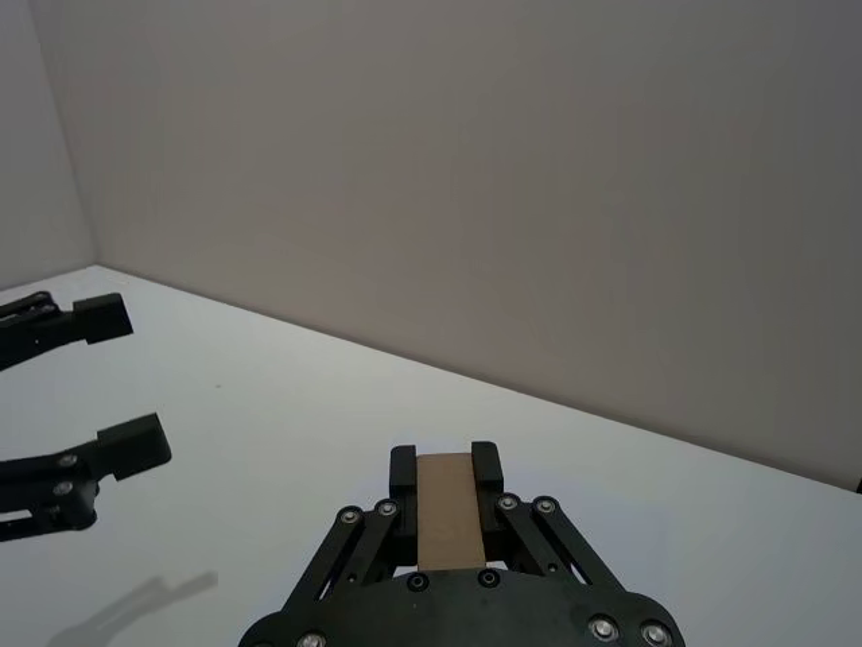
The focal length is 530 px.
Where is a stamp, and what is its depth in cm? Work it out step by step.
Location: (449, 506)
Edges: (418, 511), (479, 511)
Apparent span = 479 - 418 = 61 px
Actual span ~ 1.8 cm
Depth = focal length * actual span / apparent span = 530 * 1.8 / 61 = 15.6 cm
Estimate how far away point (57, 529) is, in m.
0.17
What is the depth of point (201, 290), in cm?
69.8
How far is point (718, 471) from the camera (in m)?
0.42
